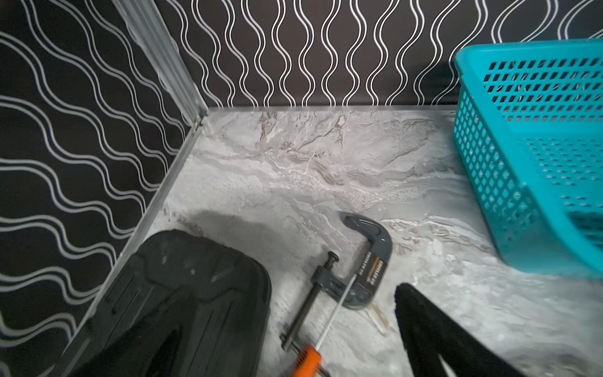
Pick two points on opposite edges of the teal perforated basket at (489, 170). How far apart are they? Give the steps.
Actual size ≈ 25.3 cm
Opposite edges: (528, 42), (528, 272)
Size in pixels = 272 - 42 = 230 px
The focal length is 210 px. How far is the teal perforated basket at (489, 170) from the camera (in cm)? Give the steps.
Distance from the camera = focal length · actual size / size in pixels = 210 · 25.3 / 230 = 23.1 cm
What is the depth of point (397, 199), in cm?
27.7
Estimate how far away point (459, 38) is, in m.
0.328
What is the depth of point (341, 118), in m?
0.380
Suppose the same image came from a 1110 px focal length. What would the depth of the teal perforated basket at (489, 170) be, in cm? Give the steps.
Distance from the camera = focal length · actual size / size in pixels = 1110 · 25.3 / 230 = 122.1 cm
